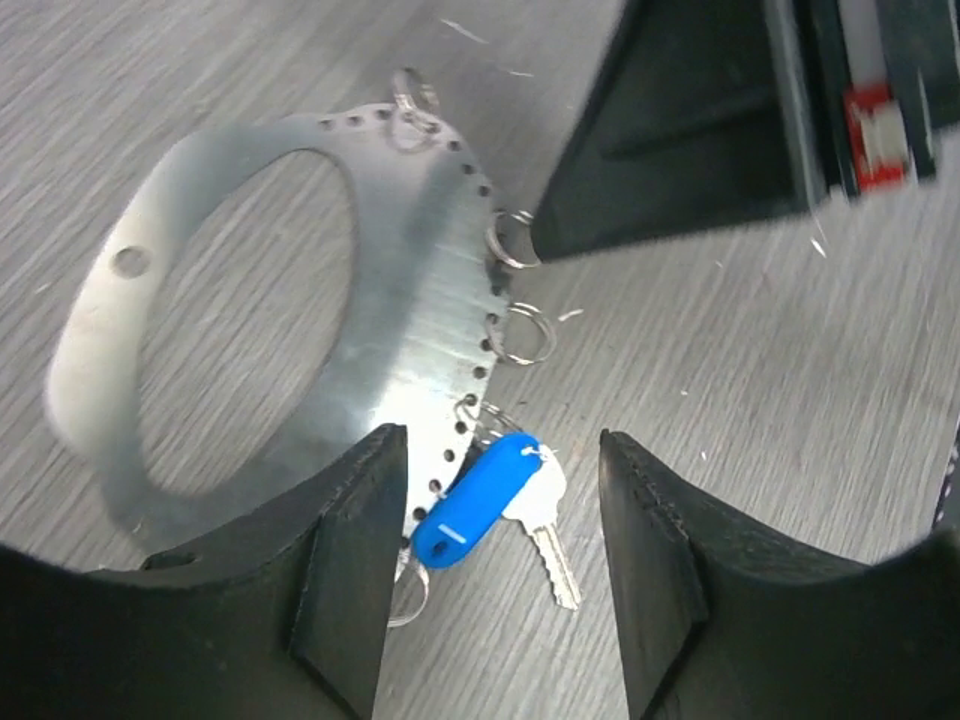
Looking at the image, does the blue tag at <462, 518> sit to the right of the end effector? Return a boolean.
False
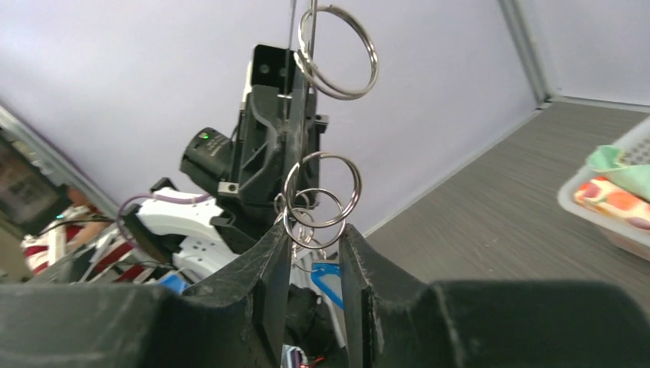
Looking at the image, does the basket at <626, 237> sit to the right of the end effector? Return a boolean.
True
